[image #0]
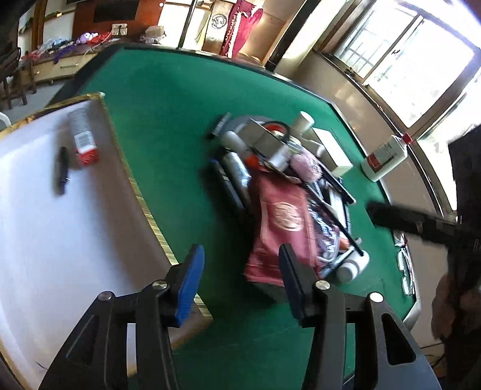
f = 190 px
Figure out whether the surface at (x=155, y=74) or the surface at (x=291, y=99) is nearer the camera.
surface at (x=155, y=74)
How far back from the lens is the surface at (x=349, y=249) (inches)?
10.4
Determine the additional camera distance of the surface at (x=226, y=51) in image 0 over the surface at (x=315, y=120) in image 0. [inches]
15.5
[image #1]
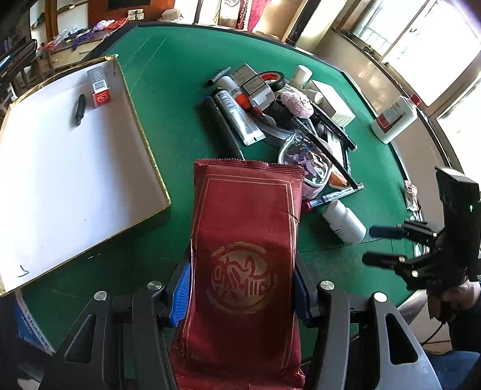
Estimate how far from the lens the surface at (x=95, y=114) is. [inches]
7.8
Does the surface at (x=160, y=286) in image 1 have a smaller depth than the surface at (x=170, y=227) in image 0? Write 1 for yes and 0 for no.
1
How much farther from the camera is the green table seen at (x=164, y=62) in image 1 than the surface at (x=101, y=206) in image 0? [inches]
5.1
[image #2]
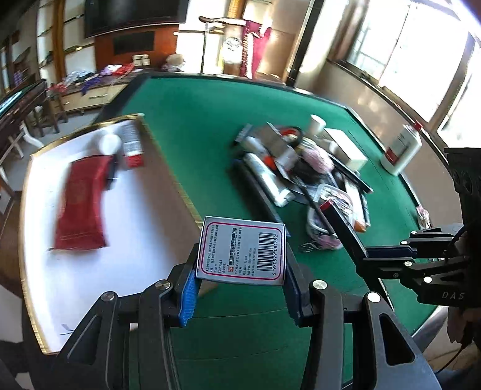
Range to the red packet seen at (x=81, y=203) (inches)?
6.7
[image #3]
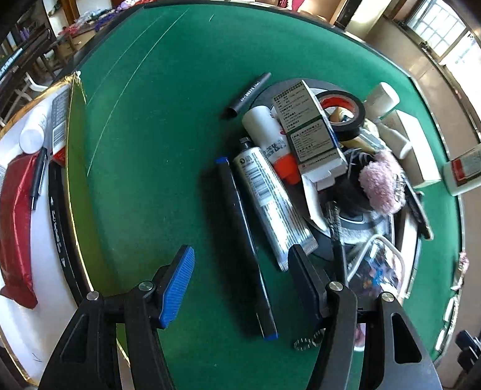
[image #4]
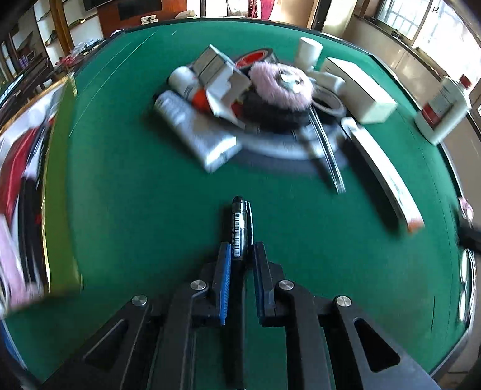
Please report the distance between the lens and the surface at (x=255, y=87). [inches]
5.7
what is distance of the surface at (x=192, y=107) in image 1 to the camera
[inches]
10.2
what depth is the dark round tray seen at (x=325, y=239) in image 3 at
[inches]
5.4
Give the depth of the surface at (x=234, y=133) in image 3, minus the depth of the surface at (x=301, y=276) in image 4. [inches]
1.2
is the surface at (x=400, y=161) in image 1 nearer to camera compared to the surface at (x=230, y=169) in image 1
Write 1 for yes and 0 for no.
0
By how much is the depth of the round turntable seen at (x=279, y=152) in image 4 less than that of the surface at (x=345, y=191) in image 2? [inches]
5.3
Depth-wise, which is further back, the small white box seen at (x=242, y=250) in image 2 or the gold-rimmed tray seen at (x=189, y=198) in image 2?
gold-rimmed tray
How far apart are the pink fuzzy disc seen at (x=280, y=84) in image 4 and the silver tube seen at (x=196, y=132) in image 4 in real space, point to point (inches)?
3.2
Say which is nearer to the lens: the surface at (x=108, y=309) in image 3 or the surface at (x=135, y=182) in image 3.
surface at (x=108, y=309) in image 3
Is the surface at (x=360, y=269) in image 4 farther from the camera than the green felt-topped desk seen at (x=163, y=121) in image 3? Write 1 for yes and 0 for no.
0
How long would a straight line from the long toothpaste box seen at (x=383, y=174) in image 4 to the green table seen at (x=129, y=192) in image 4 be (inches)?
9.1
